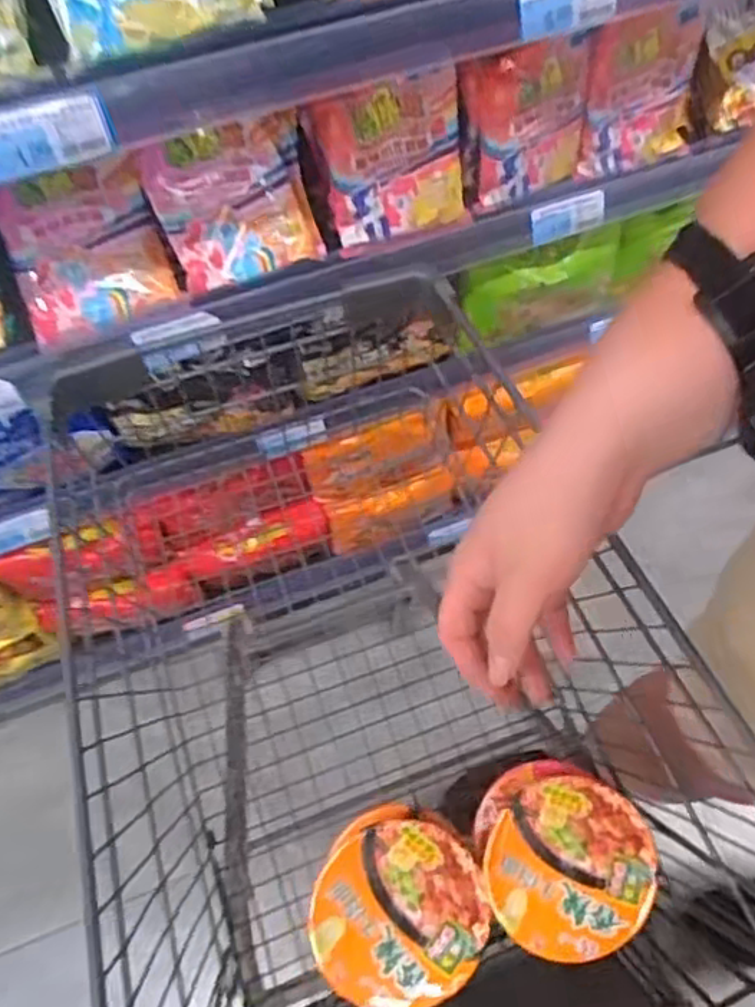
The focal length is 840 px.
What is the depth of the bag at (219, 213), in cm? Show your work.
Edges: (140, 184), (298, 142)
True span ≈ 14.4 cm
Span in the image = √((298 − 140)² + (184 − 142)²) = 163 px
Depth = focal length × true span / span in the image = 840 × 14.4 / 163 = 74.2 cm
